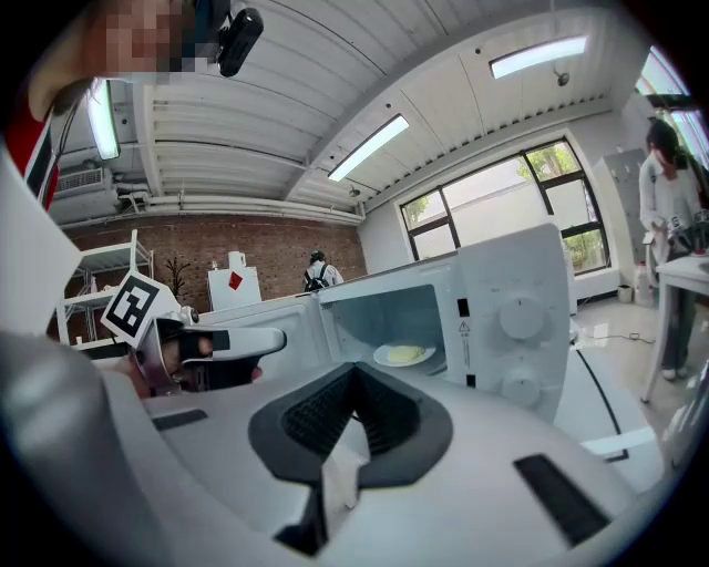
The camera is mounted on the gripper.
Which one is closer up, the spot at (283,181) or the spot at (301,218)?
the spot at (283,181)
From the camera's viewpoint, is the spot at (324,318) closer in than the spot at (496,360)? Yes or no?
no
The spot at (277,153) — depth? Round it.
about 160 centimetres
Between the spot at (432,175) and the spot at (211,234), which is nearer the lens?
the spot at (211,234)
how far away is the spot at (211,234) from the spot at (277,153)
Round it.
about 134 centimetres
